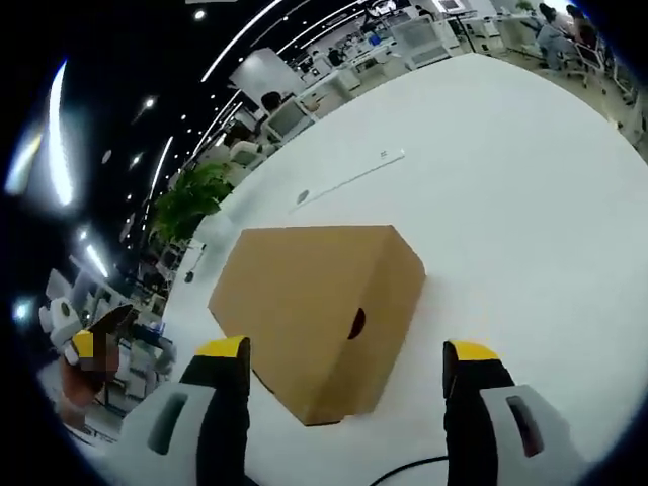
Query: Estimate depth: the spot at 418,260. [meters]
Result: 0.188 m.
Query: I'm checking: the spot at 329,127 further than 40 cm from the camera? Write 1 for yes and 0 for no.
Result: 1
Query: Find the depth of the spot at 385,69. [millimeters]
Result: 2010 mm.
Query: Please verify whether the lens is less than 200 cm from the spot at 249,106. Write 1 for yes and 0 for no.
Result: 0
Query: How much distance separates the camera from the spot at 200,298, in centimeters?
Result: 64.0 cm.
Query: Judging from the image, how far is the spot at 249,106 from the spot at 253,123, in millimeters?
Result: 508 mm.
